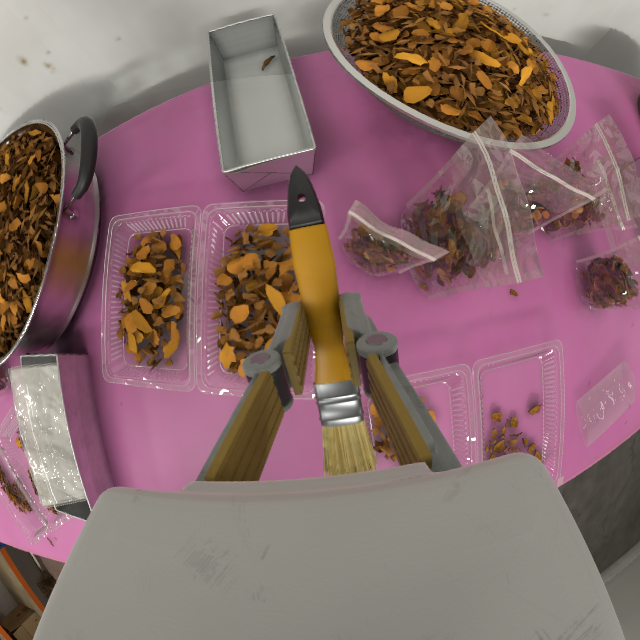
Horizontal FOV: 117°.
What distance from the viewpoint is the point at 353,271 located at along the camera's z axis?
343 millimetres

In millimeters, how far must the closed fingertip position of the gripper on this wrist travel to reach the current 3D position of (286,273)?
163

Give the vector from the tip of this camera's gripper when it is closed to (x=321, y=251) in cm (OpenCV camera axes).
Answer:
(-0.1, -4.4, 0.1)

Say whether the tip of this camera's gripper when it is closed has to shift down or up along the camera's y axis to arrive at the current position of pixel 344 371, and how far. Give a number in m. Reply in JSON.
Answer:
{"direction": "down", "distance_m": 0.025}

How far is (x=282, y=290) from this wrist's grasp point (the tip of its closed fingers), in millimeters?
160

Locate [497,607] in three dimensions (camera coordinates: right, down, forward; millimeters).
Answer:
(23, 37, 23)

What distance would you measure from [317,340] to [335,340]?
0.41 inches

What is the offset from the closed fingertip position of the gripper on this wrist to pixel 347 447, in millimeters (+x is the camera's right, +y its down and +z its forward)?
(15, 77, 18)

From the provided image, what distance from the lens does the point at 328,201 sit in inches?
13.54

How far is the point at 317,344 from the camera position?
0.596ft

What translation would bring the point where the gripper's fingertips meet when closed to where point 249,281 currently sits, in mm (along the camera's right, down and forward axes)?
(-75, -44, 143)

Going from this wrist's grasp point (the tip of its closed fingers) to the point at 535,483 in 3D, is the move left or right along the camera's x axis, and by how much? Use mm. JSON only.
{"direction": "right", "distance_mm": 33}

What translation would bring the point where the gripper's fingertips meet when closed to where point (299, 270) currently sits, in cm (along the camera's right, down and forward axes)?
(-1.4, -3.3, 0.4)

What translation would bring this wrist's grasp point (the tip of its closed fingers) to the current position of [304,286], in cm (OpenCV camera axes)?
(-1.1, -2.4, 0.5)

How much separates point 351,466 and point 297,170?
0.189 metres

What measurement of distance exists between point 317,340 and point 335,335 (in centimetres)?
1.1

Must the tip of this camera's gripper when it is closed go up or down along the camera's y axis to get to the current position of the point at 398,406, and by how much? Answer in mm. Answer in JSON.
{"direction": "down", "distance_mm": 21}

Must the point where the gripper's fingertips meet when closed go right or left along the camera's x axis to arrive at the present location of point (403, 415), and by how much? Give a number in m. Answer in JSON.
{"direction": "right", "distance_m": 0.022}

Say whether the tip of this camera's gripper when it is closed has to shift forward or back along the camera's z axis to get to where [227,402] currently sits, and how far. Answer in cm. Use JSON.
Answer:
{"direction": "forward", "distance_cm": 17.4}

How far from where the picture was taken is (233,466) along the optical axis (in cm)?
8.5
